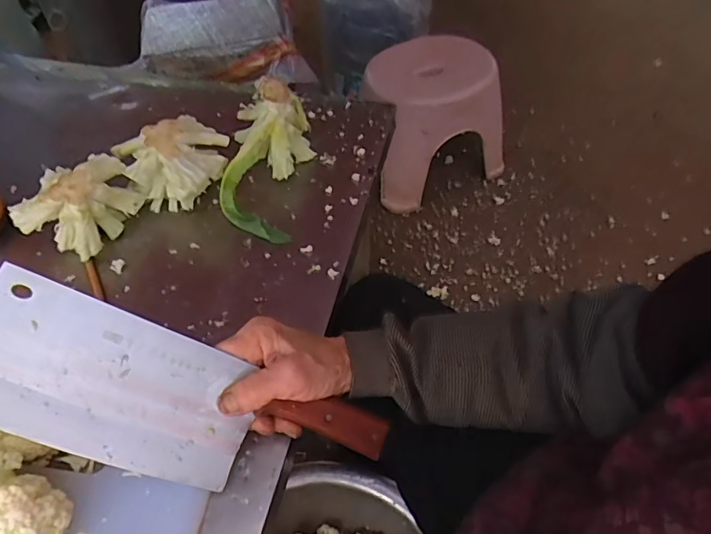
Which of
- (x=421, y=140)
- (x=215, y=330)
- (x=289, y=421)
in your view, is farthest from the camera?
(x=421, y=140)

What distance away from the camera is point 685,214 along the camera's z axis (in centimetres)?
121.9

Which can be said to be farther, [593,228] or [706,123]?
[706,123]

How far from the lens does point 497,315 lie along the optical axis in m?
0.406

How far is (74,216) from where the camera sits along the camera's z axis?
492mm

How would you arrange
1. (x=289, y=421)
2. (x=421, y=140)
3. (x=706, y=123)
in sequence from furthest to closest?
(x=706, y=123), (x=421, y=140), (x=289, y=421)

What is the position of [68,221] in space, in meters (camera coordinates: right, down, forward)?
(-0.283, -0.045, 0.500)

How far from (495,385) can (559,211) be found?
0.989 m

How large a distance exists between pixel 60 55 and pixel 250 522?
2.032 m

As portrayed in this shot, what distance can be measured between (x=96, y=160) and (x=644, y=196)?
1240mm

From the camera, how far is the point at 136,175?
513 millimetres

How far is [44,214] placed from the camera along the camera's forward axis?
49.2cm

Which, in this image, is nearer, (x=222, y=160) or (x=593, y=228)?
(x=222, y=160)

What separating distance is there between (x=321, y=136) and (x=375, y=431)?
1.287 feet

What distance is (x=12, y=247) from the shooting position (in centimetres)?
53.4

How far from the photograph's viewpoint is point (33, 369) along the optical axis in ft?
1.041

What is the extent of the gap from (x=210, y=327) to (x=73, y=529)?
18.1 cm

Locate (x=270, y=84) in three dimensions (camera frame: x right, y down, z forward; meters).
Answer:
(-0.092, -0.196, 0.545)

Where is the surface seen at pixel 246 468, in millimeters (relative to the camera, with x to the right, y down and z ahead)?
(-83, 154, 387)

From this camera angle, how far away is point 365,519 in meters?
0.804

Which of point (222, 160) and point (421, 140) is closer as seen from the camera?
point (222, 160)

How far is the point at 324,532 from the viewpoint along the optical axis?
2.603 ft

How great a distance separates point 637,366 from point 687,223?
1.084 m
